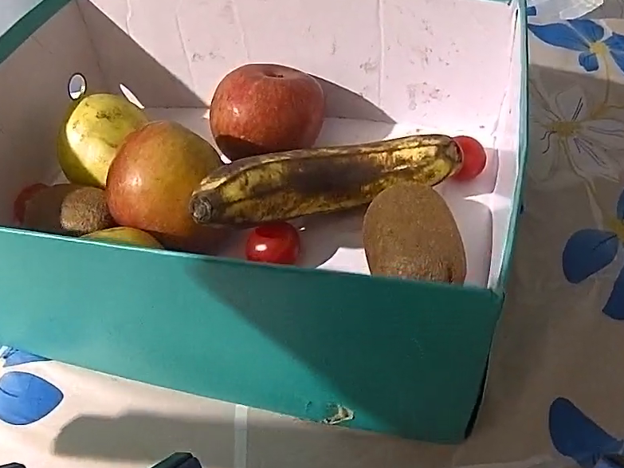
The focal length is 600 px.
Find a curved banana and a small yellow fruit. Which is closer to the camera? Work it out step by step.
Curved banana: at (265, 188), depth ≈ 25.1 cm
Small yellow fruit: at (101, 119), depth ≈ 28.7 cm
Depths: 25.1 < 28.7
Closer: curved banana
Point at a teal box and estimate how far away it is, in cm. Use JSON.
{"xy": [407, 51], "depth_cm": 31.5}
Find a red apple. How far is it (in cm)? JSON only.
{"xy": [265, 109], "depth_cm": 29.1}
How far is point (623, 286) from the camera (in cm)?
29.2
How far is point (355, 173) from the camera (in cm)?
28.9
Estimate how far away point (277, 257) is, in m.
0.278
